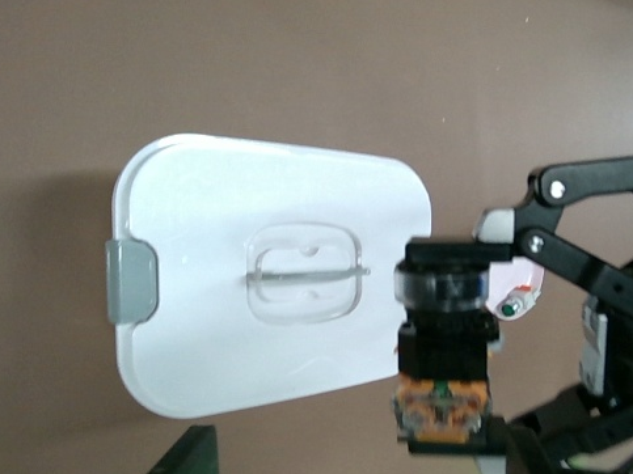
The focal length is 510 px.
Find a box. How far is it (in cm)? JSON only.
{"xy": [233, 339], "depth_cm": 44.6}
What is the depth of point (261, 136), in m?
0.612
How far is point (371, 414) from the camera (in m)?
0.737
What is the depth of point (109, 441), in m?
0.525
